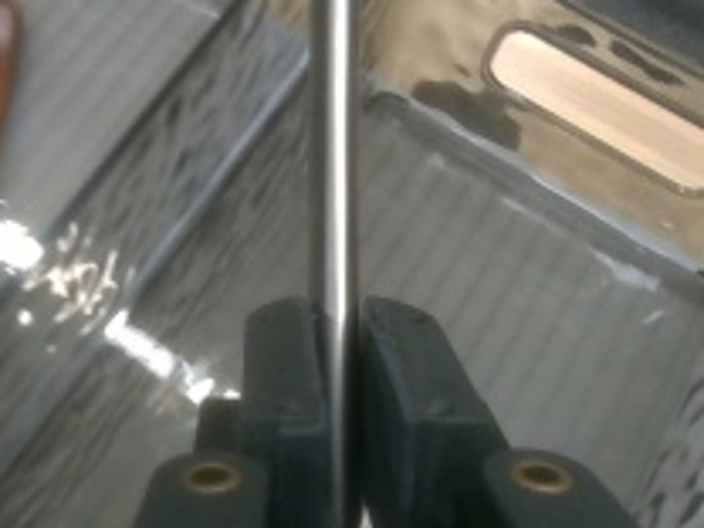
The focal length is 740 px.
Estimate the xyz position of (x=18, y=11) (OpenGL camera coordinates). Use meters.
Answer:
(-0.125, 0.094, -0.268)

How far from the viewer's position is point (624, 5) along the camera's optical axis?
4.141ft

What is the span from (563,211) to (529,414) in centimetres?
7.9

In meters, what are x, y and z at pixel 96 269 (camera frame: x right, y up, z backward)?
(-0.071, -0.001, -0.198)

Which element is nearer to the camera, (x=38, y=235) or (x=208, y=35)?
(x=208, y=35)

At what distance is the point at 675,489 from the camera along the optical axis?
22.5cm

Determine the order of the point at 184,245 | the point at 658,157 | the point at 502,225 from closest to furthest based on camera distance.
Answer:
the point at 184,245
the point at 658,157
the point at 502,225

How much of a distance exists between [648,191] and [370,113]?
4.00 inches

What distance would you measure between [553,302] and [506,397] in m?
0.041

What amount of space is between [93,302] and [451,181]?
0.460ft

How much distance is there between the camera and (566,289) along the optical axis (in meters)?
0.272

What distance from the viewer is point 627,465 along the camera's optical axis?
0.249 meters

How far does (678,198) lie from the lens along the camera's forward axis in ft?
0.852

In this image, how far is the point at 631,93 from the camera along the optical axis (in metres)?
0.237

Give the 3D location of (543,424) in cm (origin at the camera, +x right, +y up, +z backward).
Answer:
(6.3, -5.4, -25.0)

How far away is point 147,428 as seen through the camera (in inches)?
8.84

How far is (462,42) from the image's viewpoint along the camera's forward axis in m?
0.258

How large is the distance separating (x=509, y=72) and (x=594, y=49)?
3.2cm

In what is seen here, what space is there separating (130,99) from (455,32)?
0.388 ft

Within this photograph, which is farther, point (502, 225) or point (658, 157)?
point (502, 225)

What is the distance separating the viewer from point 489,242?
10.79 inches

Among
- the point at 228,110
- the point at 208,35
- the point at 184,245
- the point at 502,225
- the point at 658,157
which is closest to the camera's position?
the point at 184,245

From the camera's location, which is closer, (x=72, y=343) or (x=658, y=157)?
(x=72, y=343)
